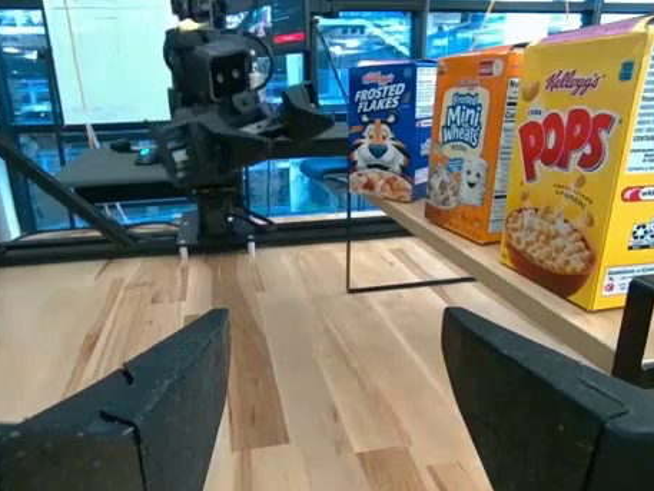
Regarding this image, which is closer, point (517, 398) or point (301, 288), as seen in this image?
point (517, 398)

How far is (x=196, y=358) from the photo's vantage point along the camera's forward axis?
7.8 centimetres

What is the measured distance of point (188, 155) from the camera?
1.370ft

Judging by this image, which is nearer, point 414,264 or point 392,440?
point 392,440

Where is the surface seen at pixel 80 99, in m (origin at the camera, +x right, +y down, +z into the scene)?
(-1.628, -0.966, 2.952)

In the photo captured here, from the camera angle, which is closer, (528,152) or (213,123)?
(528,152)

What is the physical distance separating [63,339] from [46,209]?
3.51 meters

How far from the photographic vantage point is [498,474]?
0.275ft

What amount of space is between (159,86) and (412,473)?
10.475 ft

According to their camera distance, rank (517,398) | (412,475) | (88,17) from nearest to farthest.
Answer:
(517,398) < (412,475) < (88,17)

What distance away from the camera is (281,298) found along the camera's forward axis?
0.58 metres

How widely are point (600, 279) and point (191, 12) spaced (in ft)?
1.89

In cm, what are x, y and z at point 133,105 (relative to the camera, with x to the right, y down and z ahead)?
(-130.0, -94.4, 303.2)

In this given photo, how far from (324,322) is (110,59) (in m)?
3.06

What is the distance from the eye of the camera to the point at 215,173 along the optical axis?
421mm

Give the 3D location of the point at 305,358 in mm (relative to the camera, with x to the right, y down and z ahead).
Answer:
(-22, 111, 453)

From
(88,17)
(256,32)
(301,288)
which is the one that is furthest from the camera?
(88,17)

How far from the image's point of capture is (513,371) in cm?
7.8

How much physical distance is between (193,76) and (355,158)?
18.5 centimetres

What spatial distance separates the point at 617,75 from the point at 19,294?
669 mm

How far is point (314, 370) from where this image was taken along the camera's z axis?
0.43m

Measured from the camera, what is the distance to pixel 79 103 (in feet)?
9.71

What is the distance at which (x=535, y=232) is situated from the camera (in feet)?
0.83
